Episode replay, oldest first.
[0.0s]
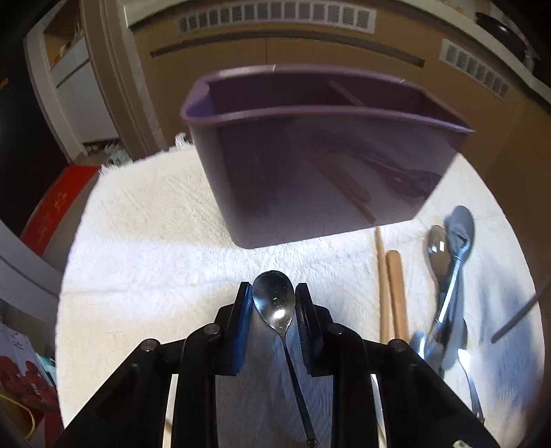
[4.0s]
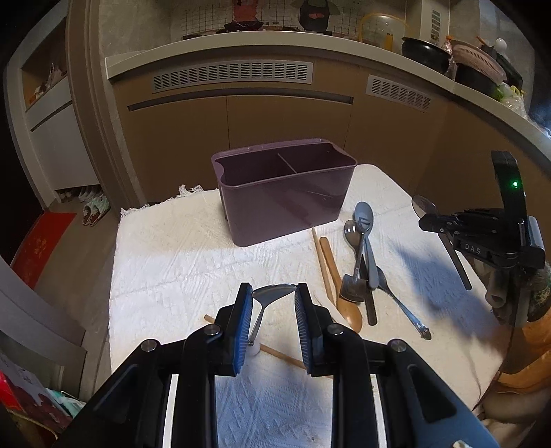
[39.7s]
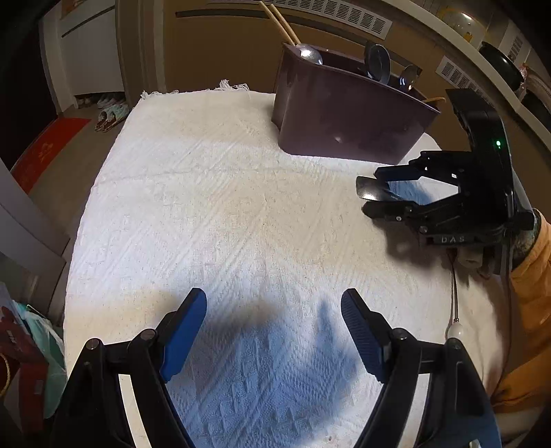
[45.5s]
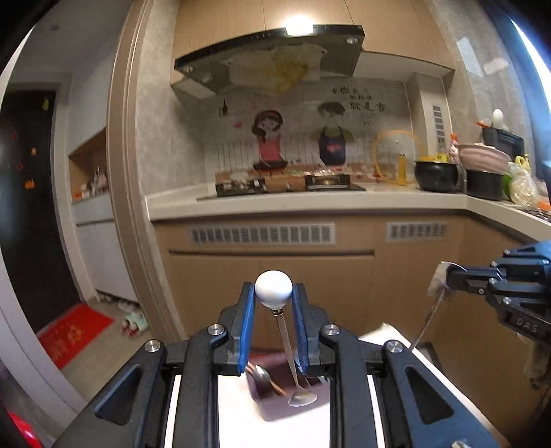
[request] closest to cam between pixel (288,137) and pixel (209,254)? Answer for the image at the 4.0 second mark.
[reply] pixel (209,254)
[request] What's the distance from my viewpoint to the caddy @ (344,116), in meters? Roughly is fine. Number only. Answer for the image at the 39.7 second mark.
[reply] 0.17
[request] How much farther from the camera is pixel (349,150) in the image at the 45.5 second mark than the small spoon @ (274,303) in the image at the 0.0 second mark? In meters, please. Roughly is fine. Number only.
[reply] 1.03
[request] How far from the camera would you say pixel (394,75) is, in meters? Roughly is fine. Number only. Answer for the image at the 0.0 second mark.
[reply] 0.39
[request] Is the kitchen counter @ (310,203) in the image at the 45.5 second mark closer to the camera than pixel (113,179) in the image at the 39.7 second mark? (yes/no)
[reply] No.
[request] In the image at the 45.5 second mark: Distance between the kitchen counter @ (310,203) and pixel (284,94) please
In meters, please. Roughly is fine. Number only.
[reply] 0.88
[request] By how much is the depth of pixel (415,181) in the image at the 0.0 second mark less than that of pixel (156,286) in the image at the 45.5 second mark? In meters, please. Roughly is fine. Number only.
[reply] 0.74
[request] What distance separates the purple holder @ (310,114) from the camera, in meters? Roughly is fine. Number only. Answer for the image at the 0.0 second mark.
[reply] 0.09
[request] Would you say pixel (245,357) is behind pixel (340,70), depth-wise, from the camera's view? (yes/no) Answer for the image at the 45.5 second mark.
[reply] No.
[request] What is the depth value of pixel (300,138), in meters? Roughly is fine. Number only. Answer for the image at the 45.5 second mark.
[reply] 1.19
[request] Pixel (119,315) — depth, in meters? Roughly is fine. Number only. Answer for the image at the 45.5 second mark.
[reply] 1.33
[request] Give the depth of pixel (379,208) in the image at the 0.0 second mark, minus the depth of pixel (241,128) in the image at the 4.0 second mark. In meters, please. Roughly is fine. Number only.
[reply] -0.56
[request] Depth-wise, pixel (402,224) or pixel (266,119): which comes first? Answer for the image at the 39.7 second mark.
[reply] pixel (402,224)
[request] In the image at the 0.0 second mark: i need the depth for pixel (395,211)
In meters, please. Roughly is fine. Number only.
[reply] 0.16
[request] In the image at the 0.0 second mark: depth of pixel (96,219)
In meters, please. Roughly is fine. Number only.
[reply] 0.19
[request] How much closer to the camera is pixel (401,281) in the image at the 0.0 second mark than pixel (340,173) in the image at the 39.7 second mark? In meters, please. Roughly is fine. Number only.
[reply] 0.07
